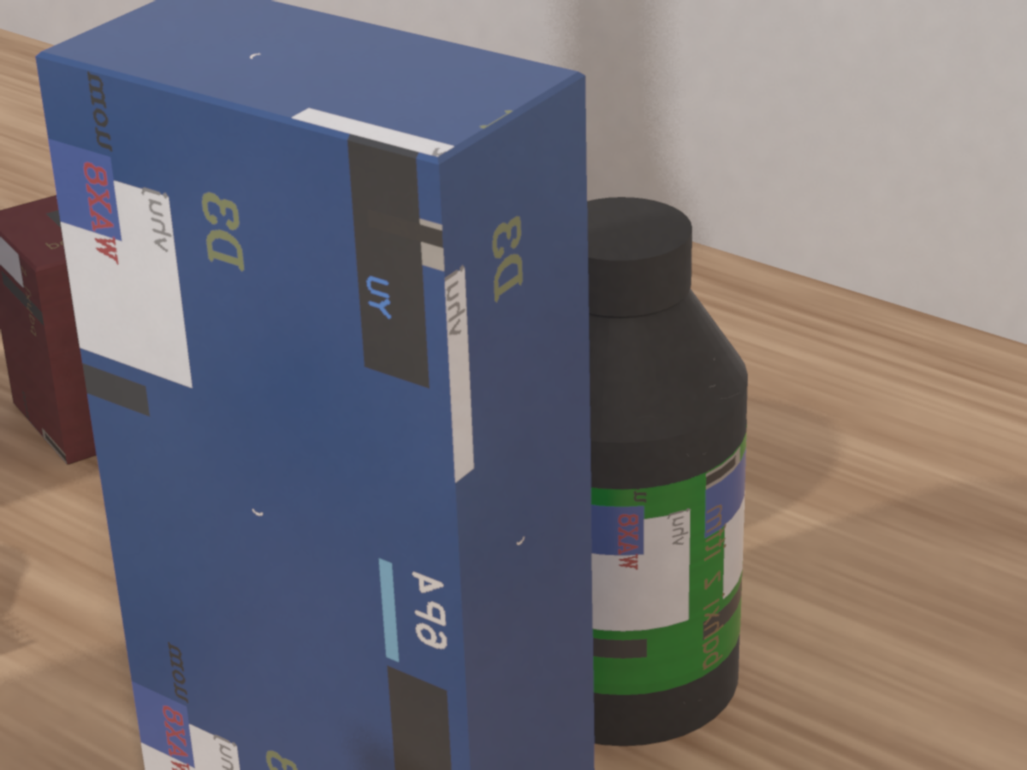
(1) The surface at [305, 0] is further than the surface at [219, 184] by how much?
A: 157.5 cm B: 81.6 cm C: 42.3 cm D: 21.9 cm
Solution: C
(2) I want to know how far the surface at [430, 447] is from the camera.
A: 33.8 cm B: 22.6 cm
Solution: A
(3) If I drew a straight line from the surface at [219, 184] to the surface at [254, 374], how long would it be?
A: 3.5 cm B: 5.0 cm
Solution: A
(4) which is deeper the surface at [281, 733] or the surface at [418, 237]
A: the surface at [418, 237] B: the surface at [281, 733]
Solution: B
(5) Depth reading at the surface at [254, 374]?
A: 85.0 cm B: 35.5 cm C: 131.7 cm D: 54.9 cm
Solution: B
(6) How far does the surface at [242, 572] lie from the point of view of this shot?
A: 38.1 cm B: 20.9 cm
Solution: A
